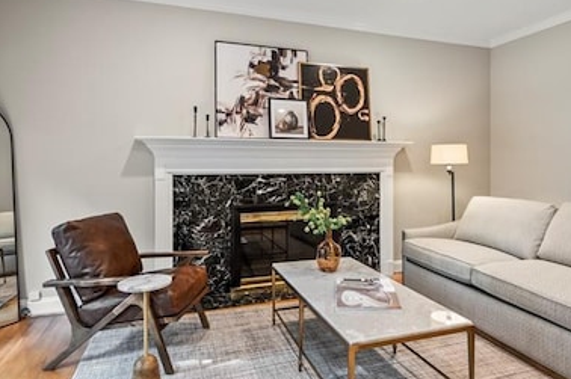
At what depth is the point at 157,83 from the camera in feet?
12.1

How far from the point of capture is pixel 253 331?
315cm

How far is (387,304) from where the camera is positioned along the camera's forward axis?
2.26m

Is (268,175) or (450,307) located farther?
(268,175)

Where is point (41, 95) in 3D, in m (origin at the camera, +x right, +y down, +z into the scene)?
(-1.97, -0.77, 3.42)

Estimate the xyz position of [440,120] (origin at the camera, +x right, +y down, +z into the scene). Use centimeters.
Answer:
(181, -81, 460)

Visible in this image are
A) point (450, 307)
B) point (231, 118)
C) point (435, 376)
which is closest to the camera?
point (435, 376)

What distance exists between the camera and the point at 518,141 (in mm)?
4420

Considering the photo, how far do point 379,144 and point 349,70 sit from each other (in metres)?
0.84

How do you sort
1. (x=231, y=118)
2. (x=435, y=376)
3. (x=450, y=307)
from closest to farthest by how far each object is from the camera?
1. (x=435, y=376)
2. (x=450, y=307)
3. (x=231, y=118)

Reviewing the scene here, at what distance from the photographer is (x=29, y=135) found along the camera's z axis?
3408 millimetres

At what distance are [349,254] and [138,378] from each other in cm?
248

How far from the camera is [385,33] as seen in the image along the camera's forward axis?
170 inches

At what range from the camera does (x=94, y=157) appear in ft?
11.7

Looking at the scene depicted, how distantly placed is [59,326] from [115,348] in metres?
0.69

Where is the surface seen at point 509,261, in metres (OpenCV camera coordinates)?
(1.68, 0.53, 3.01)

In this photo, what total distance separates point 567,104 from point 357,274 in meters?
2.89

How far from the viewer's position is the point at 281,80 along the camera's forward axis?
396 centimetres

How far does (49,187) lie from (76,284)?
4.29 ft

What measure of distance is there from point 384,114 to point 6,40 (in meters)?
3.48

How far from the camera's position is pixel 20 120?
338cm

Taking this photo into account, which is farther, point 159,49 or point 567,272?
point 159,49

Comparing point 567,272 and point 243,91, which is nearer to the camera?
point 567,272
